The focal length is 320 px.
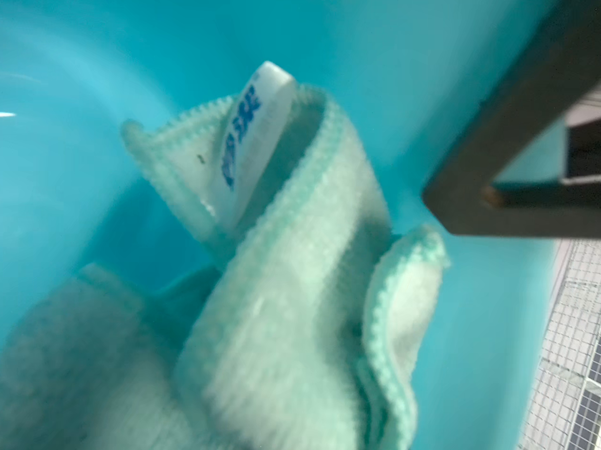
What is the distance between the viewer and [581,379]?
0.47 m

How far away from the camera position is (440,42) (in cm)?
5.8

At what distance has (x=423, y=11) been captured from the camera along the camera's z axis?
57 millimetres

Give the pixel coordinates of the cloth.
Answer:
(291, 318)

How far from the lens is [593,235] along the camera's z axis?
0.183ft

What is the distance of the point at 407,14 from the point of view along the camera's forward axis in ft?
0.19

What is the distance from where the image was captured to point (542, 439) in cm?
46.7

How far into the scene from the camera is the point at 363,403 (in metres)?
0.07
